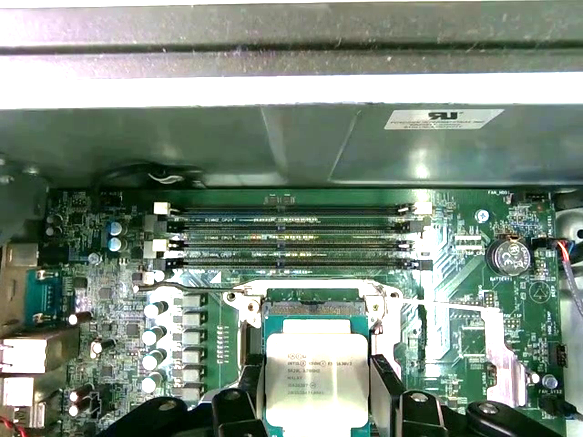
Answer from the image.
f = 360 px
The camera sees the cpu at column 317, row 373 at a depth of 6 inches.
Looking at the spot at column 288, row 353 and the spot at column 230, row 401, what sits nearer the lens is the spot at column 230, row 401.
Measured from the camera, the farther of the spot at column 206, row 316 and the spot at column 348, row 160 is the spot at column 206, row 316.
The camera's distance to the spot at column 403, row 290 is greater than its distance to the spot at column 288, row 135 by 3 inches.
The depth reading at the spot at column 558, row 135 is 5 inches.
